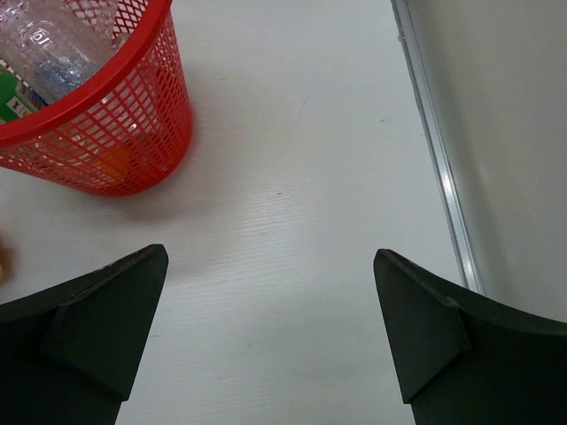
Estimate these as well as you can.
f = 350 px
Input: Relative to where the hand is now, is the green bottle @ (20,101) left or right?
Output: Left, I think.
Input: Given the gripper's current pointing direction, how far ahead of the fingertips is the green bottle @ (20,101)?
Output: 18.5 centimetres forward.
